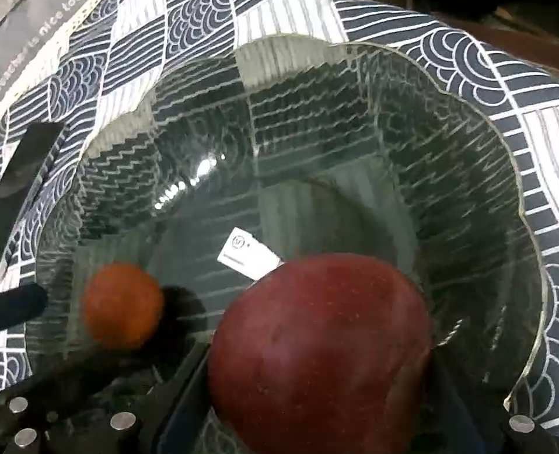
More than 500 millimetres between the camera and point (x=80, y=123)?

no

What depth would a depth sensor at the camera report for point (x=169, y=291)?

197 millimetres

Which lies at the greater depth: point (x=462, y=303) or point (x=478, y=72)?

point (x=478, y=72)

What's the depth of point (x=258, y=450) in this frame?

83 millimetres

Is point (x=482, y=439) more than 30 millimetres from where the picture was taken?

yes

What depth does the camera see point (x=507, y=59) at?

155 millimetres

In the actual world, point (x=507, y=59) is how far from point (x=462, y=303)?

139 millimetres

